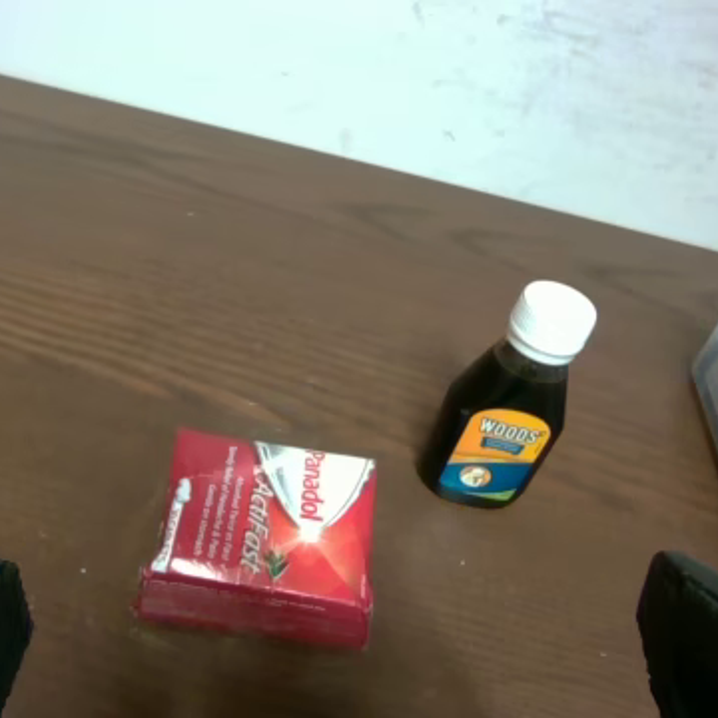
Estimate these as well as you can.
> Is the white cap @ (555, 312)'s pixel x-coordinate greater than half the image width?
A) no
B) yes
B
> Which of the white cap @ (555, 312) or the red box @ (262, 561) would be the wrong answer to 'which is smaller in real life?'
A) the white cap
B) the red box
B
